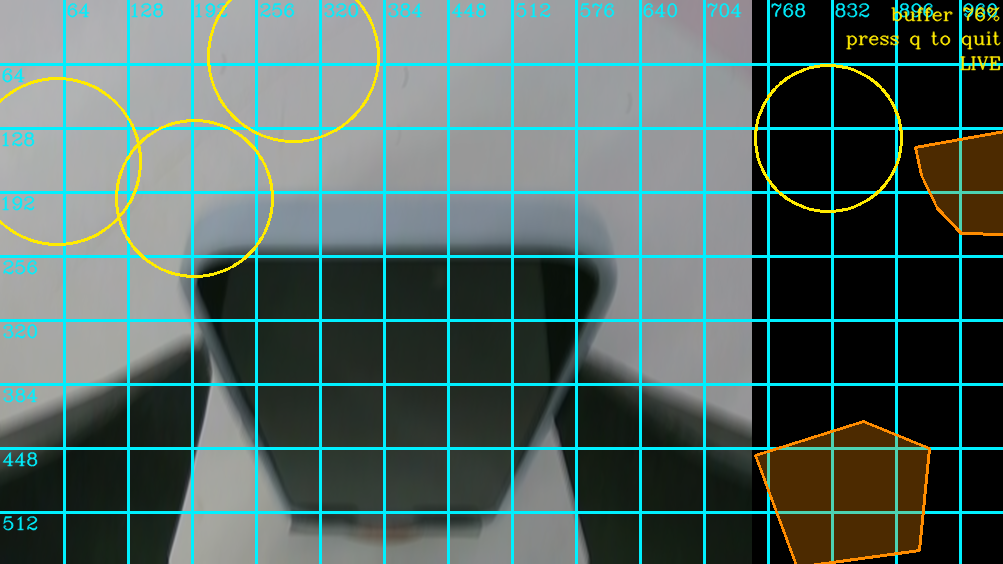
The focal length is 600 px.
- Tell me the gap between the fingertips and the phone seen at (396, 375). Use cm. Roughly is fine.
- 3 cm
